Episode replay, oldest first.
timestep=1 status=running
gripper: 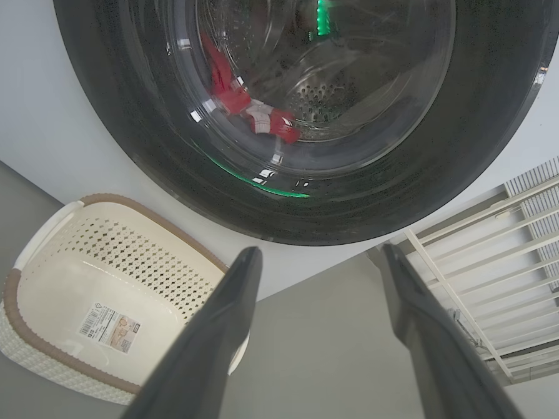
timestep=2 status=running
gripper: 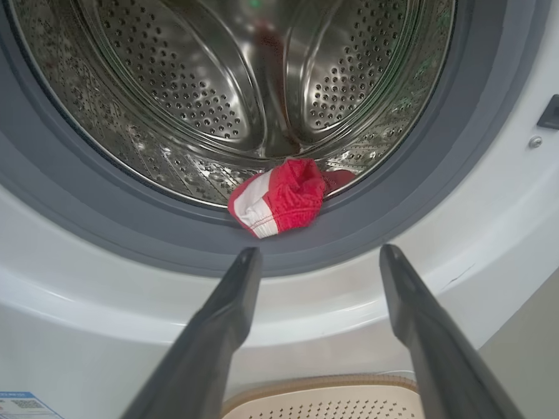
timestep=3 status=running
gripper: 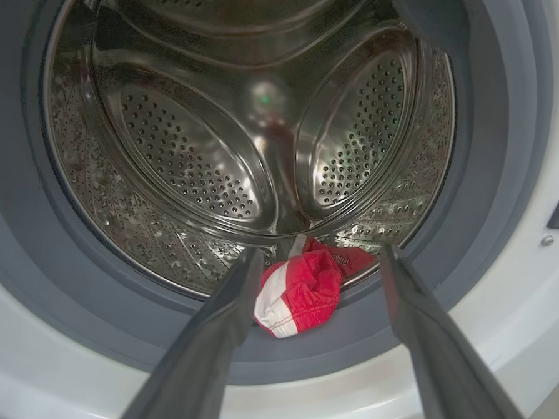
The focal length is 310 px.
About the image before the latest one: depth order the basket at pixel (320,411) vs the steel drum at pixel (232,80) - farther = the steel drum
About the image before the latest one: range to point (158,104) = 0.55 m
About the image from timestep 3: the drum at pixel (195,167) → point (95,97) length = 0.17 m
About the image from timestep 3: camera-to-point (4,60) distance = 0.17 m
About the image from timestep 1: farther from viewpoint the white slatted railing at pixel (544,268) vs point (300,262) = the white slatted railing at pixel (544,268)
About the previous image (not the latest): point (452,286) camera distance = 0.26 m
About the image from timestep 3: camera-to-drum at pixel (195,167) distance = 0.56 m
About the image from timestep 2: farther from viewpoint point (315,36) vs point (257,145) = point (257,145)
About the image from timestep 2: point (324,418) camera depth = 0.39 m
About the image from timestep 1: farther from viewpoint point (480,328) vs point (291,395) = point (480,328)
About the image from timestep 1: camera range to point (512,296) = 1.71 m
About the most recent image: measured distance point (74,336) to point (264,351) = 0.14 m
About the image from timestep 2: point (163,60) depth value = 0.51 m
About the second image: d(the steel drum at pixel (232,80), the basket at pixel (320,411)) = 0.51 m
